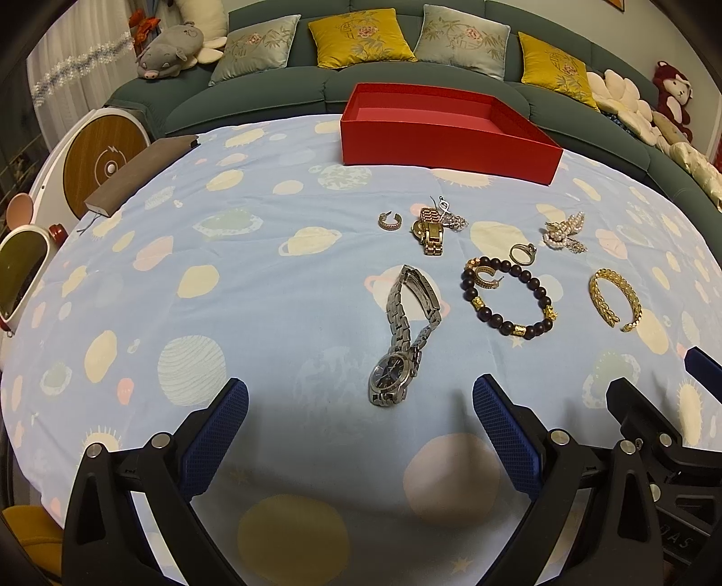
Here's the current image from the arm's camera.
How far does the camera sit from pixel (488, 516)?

9.0 cm

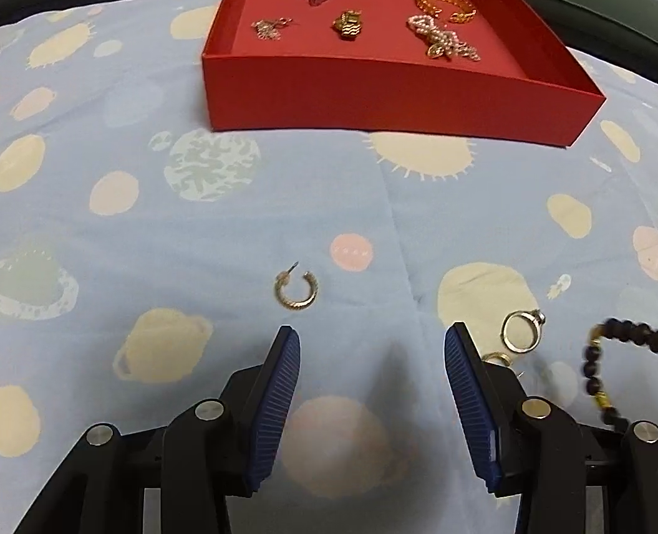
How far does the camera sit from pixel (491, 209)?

19.2 cm

